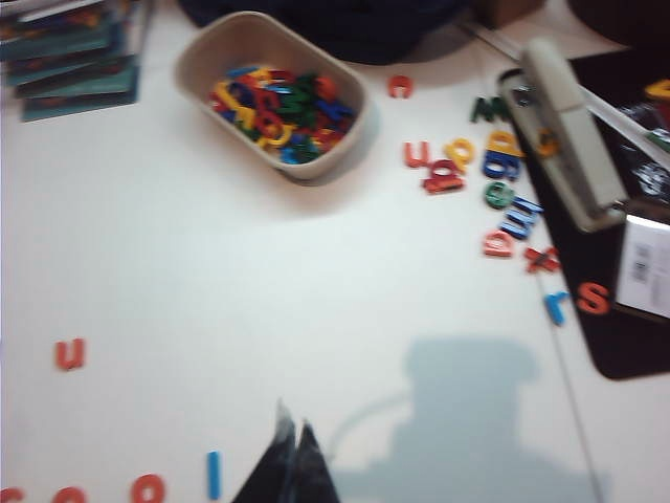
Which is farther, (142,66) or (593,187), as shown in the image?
(142,66)

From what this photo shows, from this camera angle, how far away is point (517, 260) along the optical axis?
38.9 cm

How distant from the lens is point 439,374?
0.361m

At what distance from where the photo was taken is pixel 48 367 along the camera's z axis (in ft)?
1.303

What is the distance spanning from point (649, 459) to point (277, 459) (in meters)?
0.342

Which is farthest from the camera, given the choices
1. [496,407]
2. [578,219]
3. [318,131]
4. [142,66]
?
[142,66]

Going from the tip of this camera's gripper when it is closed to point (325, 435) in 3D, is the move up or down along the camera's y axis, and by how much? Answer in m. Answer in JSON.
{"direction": "down", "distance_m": 0.100}

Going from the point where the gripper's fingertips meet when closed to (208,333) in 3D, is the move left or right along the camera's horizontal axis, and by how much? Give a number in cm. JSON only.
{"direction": "left", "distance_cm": 10.0}

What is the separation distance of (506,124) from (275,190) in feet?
0.721

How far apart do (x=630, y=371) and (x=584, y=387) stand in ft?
0.113

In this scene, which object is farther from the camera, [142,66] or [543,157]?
[142,66]

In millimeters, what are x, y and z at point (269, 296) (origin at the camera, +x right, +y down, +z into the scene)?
(-60, 39, 400)

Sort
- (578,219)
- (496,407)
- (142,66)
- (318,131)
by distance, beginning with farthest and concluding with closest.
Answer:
(142,66) > (318,131) > (578,219) > (496,407)

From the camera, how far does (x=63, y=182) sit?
1.532ft

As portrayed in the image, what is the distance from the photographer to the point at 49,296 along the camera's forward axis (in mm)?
422

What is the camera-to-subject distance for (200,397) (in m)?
0.374

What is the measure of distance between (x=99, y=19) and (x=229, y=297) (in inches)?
12.61

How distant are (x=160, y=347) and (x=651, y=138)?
1.452ft

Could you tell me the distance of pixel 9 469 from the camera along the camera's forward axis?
0.369 meters

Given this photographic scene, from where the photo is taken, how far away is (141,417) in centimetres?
37.3

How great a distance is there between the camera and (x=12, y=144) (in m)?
0.493

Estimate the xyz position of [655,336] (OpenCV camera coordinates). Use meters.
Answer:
(0.230, 0.063, 0.349)

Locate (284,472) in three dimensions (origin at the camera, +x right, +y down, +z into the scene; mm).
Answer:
(-10, 39, 83)

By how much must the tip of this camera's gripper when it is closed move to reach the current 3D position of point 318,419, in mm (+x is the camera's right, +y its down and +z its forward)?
(-8, 90, 262)

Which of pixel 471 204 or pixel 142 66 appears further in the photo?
pixel 142 66

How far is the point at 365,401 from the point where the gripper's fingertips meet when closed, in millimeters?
276

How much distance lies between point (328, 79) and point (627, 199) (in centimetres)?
27.5
